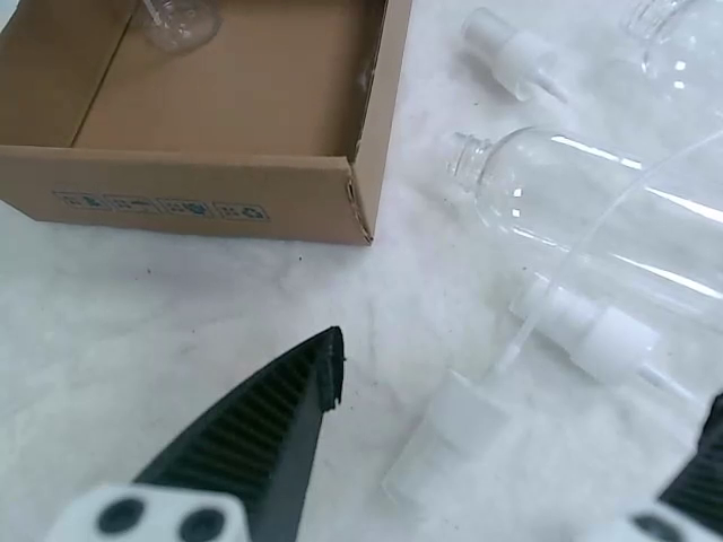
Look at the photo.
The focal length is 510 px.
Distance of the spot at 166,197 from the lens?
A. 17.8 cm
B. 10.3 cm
A
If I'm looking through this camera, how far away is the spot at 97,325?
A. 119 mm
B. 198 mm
B
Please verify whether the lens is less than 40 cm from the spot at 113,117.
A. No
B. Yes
B
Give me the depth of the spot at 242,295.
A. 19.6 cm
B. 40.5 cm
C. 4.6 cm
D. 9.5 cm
A
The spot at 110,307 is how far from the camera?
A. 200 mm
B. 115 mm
A
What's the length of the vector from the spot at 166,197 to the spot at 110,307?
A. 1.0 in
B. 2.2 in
B
